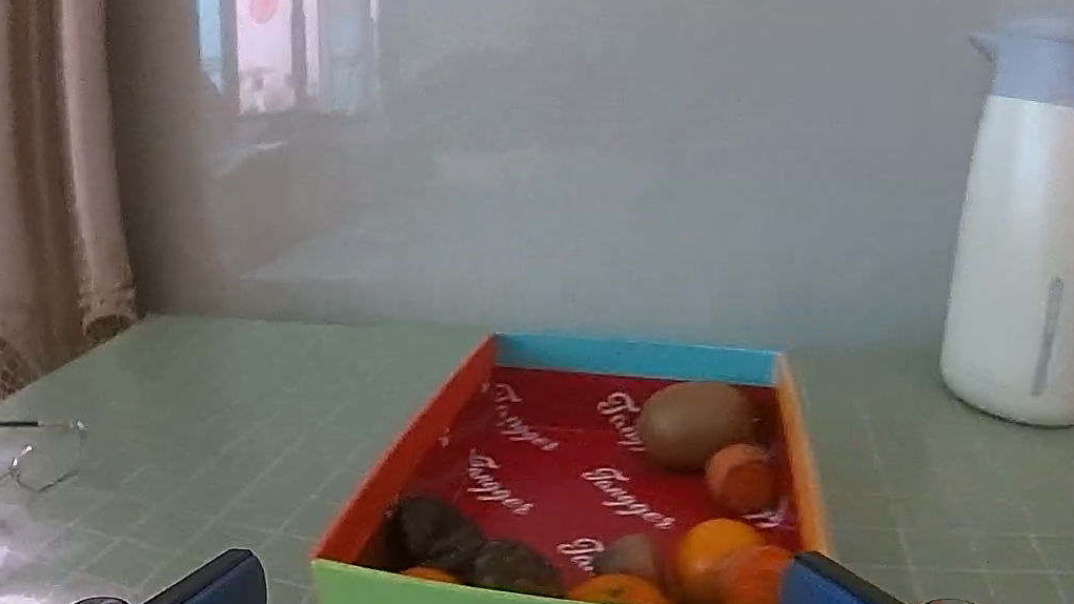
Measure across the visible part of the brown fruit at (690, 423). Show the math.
Real size: about 6.0 cm
Endpoints: (644, 450), (743, 393)
Size in pixels = sqrt((743 - 644)^2 + (450 - 393)^2) = 114 px
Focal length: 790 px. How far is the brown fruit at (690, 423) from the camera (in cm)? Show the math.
Distance from the camera = focal length * real size / size in pixels = 790 * 6.0 / 114 = 41.6 cm
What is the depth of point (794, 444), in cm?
34.1
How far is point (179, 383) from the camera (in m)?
0.54
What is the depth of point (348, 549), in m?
0.27
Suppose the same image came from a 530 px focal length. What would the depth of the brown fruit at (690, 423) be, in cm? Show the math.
Distance from the camera = focal length * real size / size in pixels = 530 * 6.0 / 114 = 27.9 cm
